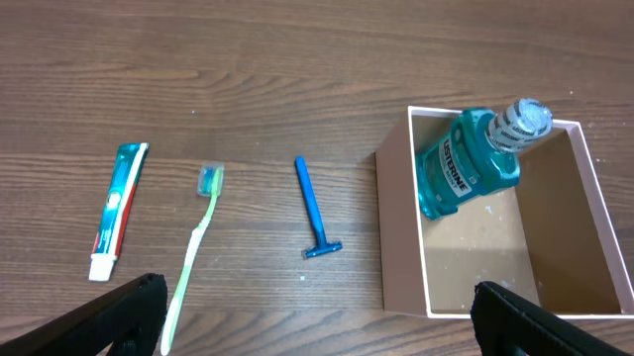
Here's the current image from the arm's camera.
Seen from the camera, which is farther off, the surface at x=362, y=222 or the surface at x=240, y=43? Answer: surface at x=240, y=43
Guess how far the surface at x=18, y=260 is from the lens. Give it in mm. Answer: 302
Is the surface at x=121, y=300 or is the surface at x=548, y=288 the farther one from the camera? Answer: surface at x=548, y=288
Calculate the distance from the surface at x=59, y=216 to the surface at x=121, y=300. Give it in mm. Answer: 326
